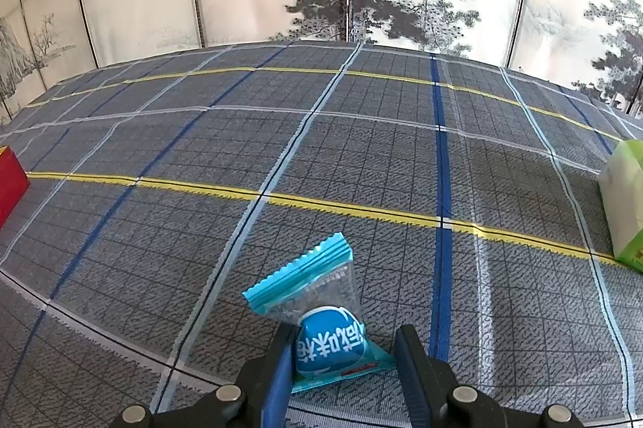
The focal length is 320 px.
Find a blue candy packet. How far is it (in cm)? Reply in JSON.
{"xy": [312, 292], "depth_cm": 11.5}
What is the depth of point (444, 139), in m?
0.228
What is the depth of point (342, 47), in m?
0.392
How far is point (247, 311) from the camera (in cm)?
13.5
